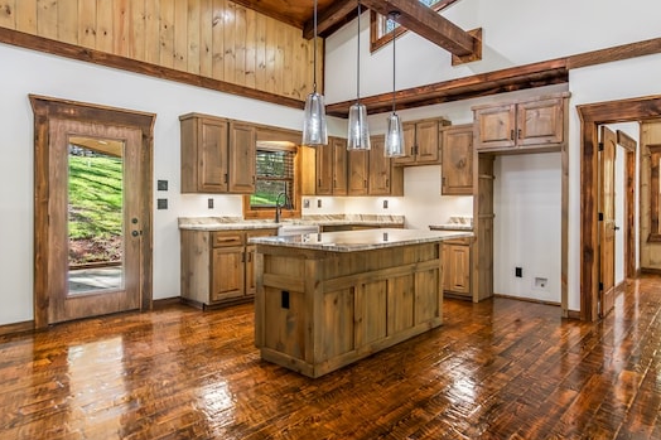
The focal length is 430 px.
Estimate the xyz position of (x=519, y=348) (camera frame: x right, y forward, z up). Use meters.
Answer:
(1.53, 3.61, -1.04)

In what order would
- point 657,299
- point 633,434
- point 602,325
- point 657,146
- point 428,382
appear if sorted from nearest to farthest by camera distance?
1. point 633,434
2. point 428,382
3. point 602,325
4. point 657,299
5. point 657,146

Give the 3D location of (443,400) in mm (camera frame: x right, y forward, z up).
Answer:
(676, 2663, -1083)

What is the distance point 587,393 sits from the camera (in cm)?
278

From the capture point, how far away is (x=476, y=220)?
5.31 metres

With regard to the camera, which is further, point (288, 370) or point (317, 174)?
point (317, 174)

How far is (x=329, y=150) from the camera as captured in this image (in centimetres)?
657

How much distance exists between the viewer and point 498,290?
5651mm

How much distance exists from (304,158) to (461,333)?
3.51 m

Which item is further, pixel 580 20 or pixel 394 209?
pixel 394 209

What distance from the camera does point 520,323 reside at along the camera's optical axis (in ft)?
14.3

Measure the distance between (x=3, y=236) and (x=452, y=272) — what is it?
15.7 ft

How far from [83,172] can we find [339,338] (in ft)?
10.2

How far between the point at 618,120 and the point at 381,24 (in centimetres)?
347

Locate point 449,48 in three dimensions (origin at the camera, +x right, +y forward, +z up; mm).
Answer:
(1404, 5117, 2028)

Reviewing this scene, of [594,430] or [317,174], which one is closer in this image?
[594,430]

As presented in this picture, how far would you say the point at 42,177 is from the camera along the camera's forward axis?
13.0ft

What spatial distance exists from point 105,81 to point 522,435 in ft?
15.5

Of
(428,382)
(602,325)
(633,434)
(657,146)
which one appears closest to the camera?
(633,434)

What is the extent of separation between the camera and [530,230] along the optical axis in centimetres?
537

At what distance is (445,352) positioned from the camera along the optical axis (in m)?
3.50

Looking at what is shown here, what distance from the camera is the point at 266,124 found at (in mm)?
5962

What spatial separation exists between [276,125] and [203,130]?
137 cm
